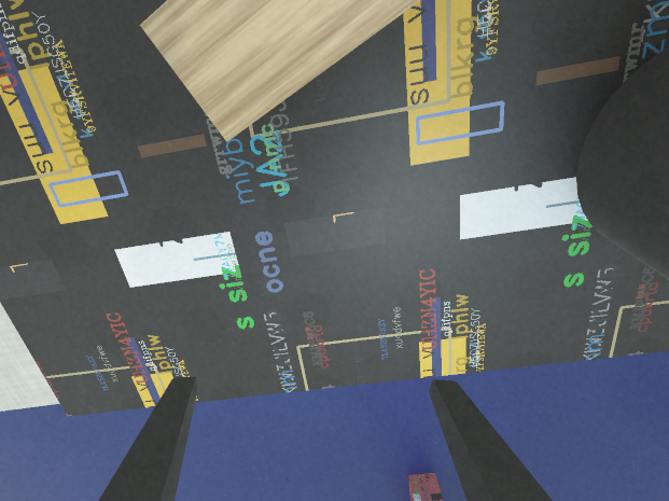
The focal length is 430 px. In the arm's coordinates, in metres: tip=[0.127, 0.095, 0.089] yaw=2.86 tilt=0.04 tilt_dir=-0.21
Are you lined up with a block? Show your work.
Block: at (276, 29)
Going straight down, the gripper lands at: (308, 243)
Offset right in the image ≈ -0.013 m
Offset up in the image ≈ 0.087 m
Image right, in the arm's axes = (cos(yaw), sin(yaw)) = (cos(2.86), sin(2.86)) = (-0.961, 0.278)
Image up, in the arm's axes = (-sin(yaw), cos(yaw)) = (-0.278, -0.961)
Move = offset right * image right + offset up * image up = -0.013 * (-0.961, 0.278) + 0.087 * (-0.278, -0.961) = (-0.012, -0.087) m
New position = tip + move = (0.127, 0.095) + (-0.012, -0.087) = (0.115, 0.008) m
Distance to move = sqrt((-0.012)^2 + (-0.087)^2) = 0.088 m
Lined up (within 0.02 m)? 0.088 >= 0.02, so no
